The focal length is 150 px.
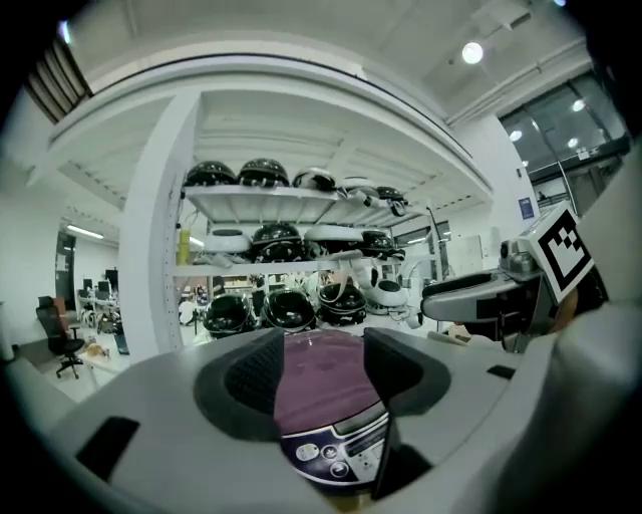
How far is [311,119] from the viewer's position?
3.435ft

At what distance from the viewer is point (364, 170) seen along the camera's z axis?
2169 millimetres

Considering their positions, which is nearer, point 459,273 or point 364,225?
point 364,225

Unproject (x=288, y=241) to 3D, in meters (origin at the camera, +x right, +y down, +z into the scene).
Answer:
(-0.180, -0.068, 0.777)

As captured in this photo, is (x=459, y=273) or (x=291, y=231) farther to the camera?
(x=459, y=273)

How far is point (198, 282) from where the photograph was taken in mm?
2772

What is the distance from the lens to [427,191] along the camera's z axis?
104.20 inches

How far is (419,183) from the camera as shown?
249.0 centimetres

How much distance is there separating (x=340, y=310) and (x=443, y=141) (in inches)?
95.68

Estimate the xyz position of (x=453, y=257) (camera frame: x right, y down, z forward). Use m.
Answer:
(3.373, 0.078, 3.199)

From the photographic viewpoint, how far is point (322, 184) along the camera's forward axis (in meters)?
0.83

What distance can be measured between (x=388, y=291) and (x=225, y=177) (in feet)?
4.27

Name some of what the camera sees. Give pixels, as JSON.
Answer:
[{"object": "lid", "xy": [322, 387]}]

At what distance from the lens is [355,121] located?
1.07 metres

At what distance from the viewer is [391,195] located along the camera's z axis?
1106 millimetres

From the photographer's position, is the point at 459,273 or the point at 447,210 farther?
the point at 447,210

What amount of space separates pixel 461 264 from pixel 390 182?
8.917 ft

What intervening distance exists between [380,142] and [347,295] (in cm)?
156.7
